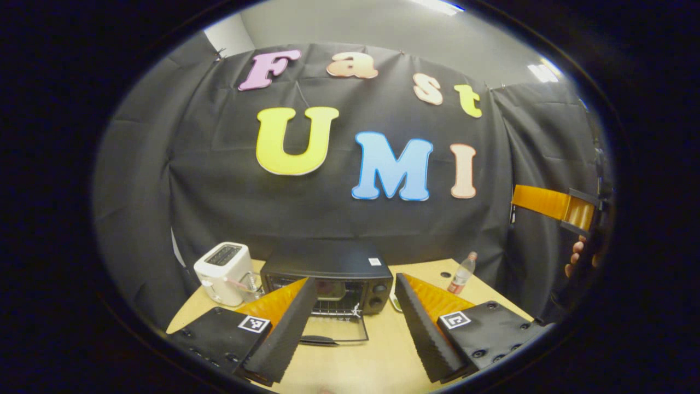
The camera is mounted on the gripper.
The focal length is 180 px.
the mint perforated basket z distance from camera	Can't see any mint perforated basket
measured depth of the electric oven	38 centimetres
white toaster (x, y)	222,265
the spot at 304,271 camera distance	39 centimetres
